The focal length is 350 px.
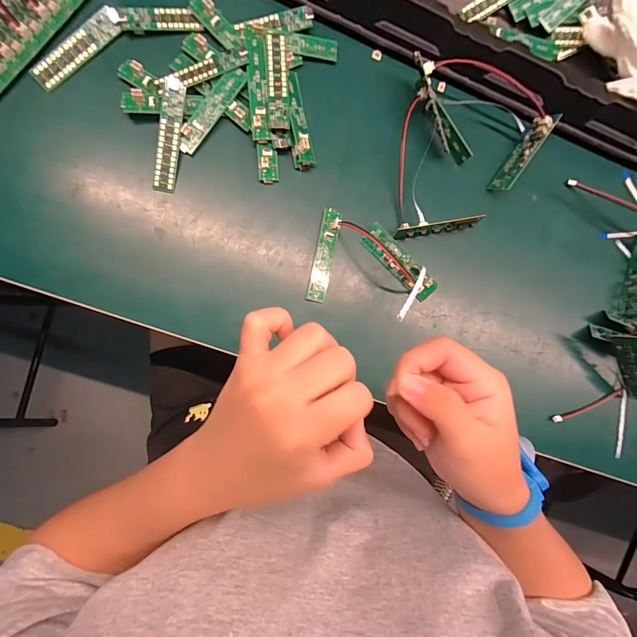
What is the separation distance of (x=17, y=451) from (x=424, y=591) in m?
1.145

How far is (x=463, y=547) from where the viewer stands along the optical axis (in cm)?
22.3

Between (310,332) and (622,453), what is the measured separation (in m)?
0.394

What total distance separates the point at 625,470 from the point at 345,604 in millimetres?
343

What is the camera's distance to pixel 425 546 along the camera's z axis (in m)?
0.223

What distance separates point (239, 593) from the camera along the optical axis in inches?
7.01

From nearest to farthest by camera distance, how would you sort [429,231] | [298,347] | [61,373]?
[298,347] < [429,231] < [61,373]

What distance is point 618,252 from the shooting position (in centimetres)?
37.9

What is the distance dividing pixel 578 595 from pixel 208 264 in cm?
40.3

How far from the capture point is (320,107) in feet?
1.117

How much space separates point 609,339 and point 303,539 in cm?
33.6

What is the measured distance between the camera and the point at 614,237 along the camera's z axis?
0.377 meters

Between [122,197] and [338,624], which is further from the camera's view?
[122,197]

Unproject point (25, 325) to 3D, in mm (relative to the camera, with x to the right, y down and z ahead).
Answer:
(-759, 23, 873)

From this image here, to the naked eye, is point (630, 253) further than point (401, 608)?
Yes

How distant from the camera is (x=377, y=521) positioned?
0.793 ft

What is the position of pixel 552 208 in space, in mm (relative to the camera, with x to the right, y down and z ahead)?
(234, -107, 371)

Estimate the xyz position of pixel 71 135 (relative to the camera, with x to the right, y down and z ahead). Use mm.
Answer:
(-214, -156, 310)

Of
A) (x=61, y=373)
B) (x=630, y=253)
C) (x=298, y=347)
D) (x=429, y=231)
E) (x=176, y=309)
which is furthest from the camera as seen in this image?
(x=61, y=373)

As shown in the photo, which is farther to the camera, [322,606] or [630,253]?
[630,253]

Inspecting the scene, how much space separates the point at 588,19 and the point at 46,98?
48.6cm

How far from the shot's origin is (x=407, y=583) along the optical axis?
7.97 inches

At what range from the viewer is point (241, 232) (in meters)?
0.322
